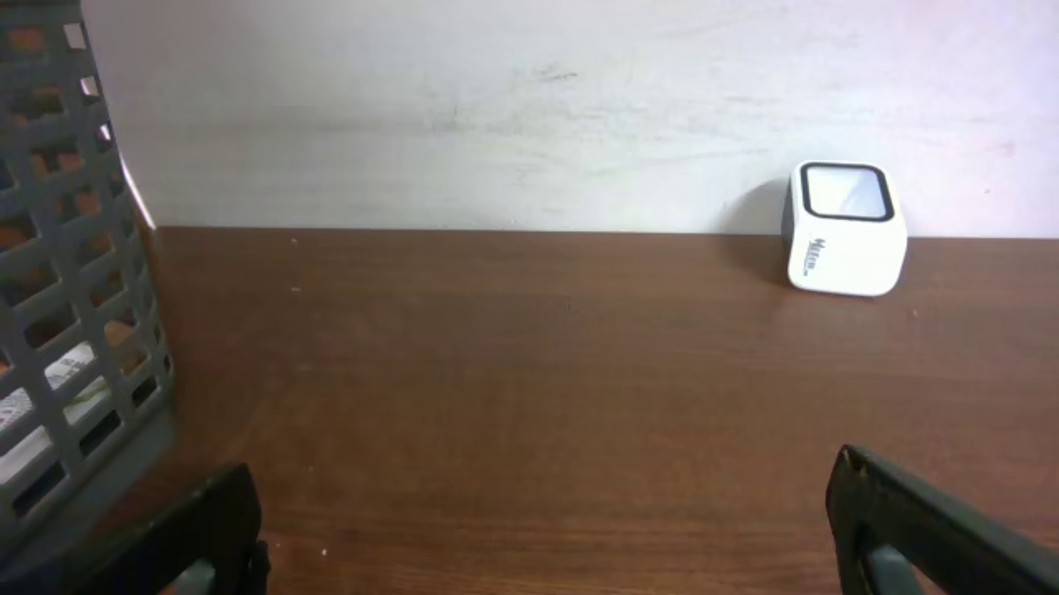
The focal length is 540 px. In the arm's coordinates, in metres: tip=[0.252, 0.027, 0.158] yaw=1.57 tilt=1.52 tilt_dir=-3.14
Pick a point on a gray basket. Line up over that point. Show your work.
Gray basket: pixel (83, 336)
Spot straight below the gripper: below the image
Offset right in the image ≈ -0.223 m
Offset up in the image ≈ 0.153 m
Image right, in the arm's axes = (cos(yaw), sin(yaw)) = (cos(1.57), sin(1.57)) = (0.001, 1.000)
Image up, in the arm's axes = (-sin(yaw), cos(yaw)) = (-1.000, 0.001)
Move = offset right * image right + offset up * image up = -0.223 * (0.001, 1.000) + 0.153 * (-1.000, 0.001) = (-0.153, -0.223) m
Goal = tip + move = (0.252, 0.027) + (-0.153, -0.223) = (0.099, -0.196) m
Length of the move = sqrt((-0.153)^2 + (-0.223)^2) = 0.270 m
Already lined up (within 0.02 m)? 0.270 >= 0.02, so no
